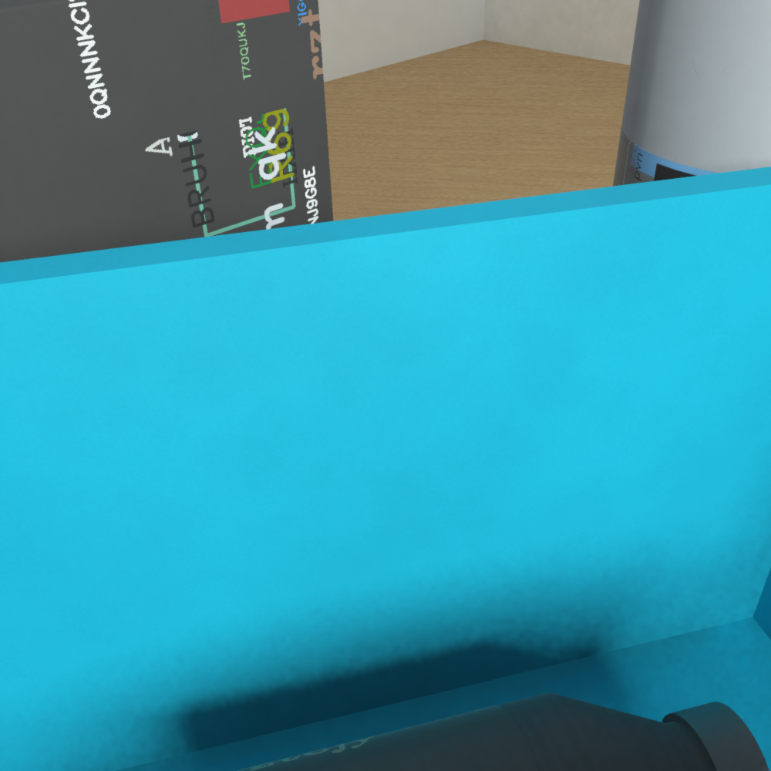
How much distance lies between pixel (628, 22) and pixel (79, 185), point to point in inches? Somewhere around 151.3 inches.
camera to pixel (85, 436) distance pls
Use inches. 6.9 inches from the camera.
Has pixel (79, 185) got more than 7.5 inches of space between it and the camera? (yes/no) Yes
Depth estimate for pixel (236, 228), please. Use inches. It's about 11.5 inches away.
